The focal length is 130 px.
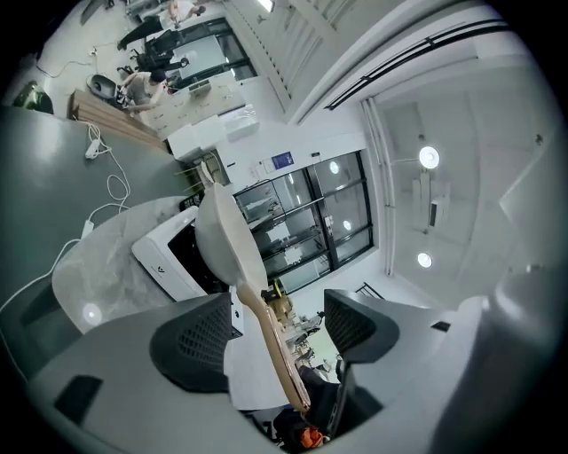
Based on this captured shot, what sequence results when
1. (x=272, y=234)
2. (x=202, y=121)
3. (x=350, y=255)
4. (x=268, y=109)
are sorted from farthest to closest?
(x=350, y=255) → (x=272, y=234) → (x=268, y=109) → (x=202, y=121)

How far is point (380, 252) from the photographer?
4.139 metres

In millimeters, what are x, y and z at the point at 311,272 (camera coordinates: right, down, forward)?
(987, 1445, 4078)

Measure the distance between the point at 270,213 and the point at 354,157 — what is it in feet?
9.551

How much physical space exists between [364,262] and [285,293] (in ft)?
9.396

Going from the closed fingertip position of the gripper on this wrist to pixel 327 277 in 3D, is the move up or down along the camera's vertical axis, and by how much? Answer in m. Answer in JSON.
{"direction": "down", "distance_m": 1.570}

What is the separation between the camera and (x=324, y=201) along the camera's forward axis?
336.3 cm

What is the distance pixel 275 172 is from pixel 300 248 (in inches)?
83.73

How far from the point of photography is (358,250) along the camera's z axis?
4.294 m

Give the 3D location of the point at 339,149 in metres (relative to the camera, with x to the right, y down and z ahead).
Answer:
(1.416, -1.886, 2.829)

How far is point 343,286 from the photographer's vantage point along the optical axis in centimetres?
419.8

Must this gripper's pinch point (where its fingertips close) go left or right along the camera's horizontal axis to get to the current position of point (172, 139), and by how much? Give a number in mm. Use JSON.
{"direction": "left", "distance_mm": 1795}

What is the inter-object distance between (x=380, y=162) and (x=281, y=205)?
2.900 m

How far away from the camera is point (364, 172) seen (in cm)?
339.2

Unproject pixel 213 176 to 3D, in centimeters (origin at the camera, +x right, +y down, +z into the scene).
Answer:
(-119.4, -91.3, 215.9)

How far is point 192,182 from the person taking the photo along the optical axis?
2060 mm

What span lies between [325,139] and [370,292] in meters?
5.082

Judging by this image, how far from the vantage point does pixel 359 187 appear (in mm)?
3590

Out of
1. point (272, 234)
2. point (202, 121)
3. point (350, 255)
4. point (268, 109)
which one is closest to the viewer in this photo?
point (202, 121)

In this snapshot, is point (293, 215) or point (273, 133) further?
point (293, 215)

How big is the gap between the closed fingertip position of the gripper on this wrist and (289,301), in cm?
411.0

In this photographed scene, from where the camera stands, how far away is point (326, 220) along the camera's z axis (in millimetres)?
3502

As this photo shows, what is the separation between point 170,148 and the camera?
1685 mm

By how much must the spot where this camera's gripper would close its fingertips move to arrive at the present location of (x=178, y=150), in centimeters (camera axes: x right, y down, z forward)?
(-169.1, -132.9, 161.4)

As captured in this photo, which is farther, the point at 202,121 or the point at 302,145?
the point at 302,145

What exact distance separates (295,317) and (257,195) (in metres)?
3.943
